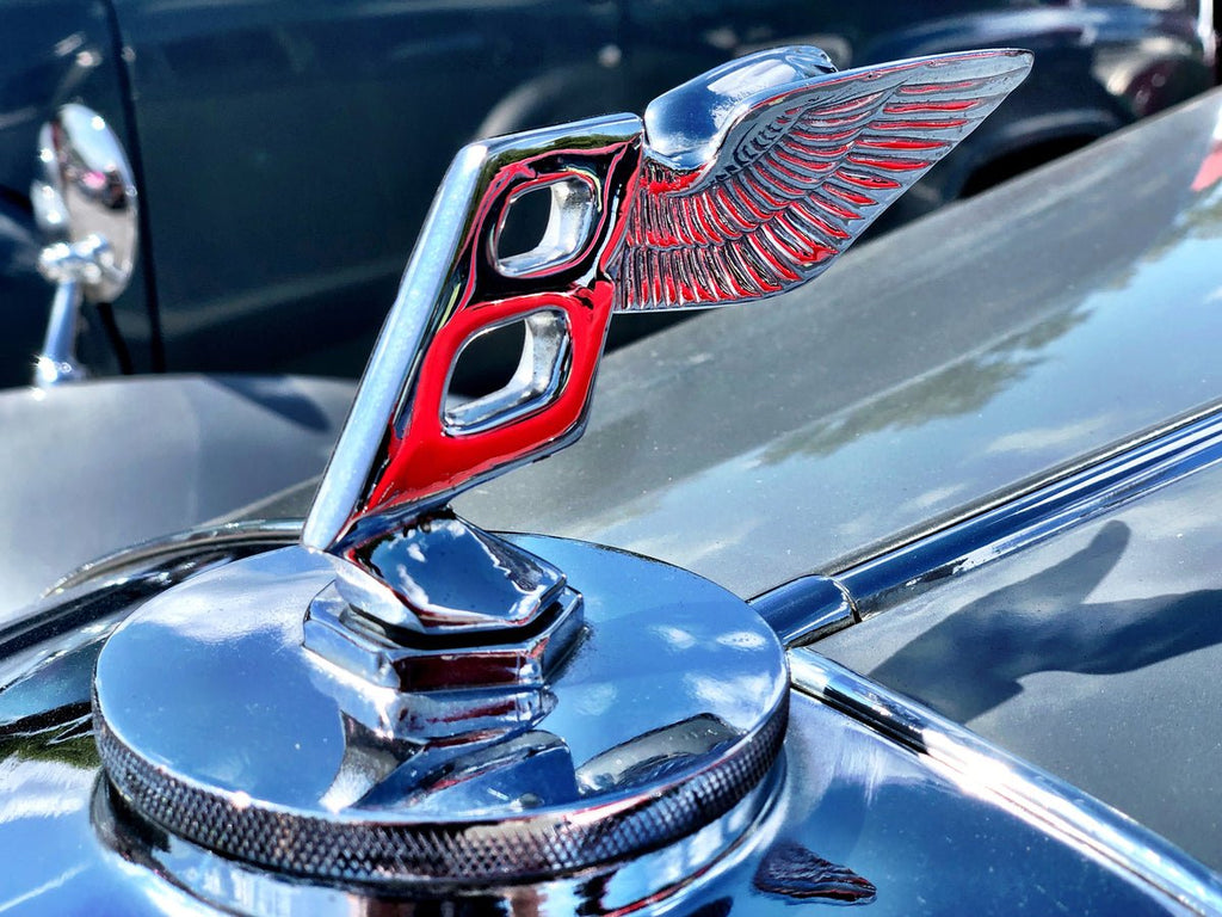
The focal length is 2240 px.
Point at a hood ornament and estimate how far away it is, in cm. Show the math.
Pixel: (519, 634)
Opposite edges: (211, 892), (827, 62)
Size in pixels = √((827 − 211)² + (892 − 62)²) = 1034 px
Real size ≈ 12.9 cm
Distance from the camera = focal length × real size ÷ size in pixels = 2240 × 12.9 ÷ 1034 = 27.9 cm
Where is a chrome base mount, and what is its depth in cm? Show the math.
Pixel: (431, 746)
Opposite edges: (99, 726), (783, 721)
Size in pixels = √((783 − 99)² + (726 − 721)²) = 684 px
Real size ≈ 8.4 cm
Distance from the camera = focal length × real size ÷ size in pixels = 2240 × 8.4 ÷ 684 = 27.5 cm
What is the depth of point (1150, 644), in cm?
31.8
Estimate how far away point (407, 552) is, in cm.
28.1
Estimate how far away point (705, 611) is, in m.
0.298
